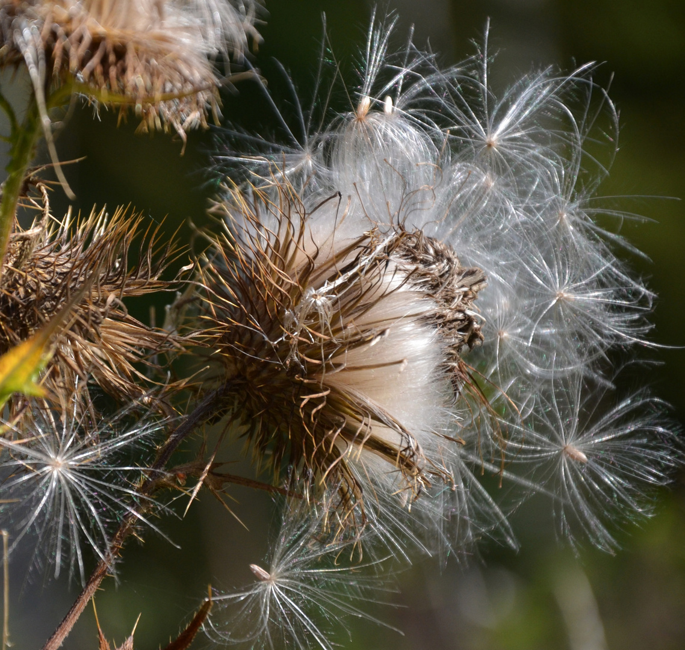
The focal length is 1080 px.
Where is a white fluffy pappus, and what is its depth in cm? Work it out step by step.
Pixel: (300, 589)
Opposite edges: (212, 638), (381, 560)
Span in pixels = sqrt((381 - 212)^2 + (638 - 560)^2) = 186 px
Actual span: about 2.1 cm
Distance = focal length * actual span / span in pixels = 1080 * 2.1 / 186 = 12.2 cm
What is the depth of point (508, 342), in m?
0.136
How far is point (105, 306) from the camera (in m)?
0.106
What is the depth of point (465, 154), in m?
0.134
